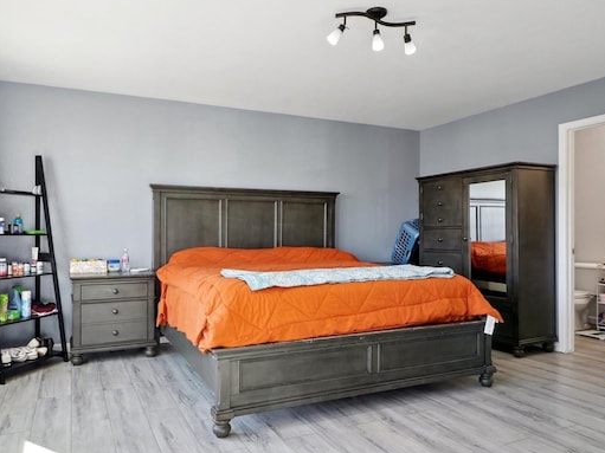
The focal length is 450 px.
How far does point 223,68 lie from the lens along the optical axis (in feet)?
11.8

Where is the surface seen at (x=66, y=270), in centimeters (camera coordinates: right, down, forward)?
(-213, 40, 401)

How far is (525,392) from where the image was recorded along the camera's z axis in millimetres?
3154

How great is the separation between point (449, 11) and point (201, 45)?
5.36 ft

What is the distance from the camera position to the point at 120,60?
134 inches

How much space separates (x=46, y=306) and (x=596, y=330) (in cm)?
565

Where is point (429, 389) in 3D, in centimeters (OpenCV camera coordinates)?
(87, 113, 319)

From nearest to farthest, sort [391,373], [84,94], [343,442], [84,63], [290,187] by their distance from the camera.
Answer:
[343,442]
[391,373]
[84,63]
[84,94]
[290,187]

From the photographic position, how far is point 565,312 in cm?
426

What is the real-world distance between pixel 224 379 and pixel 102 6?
223 centimetres

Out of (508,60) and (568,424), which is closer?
(568,424)

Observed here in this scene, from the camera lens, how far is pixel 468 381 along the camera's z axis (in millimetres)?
3353

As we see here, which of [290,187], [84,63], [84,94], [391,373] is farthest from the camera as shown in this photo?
[290,187]

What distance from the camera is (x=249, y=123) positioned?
481cm

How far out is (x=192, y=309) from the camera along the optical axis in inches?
110

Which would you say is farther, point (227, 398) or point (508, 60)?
point (508, 60)

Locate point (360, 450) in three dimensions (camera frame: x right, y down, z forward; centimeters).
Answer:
(29, 112, 229)

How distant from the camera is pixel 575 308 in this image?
17.2ft

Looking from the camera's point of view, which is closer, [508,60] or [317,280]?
[317,280]

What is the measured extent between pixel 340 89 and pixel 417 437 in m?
2.95

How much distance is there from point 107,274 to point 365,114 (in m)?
3.15

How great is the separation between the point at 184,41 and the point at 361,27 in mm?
1206

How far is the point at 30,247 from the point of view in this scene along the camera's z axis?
3886 mm
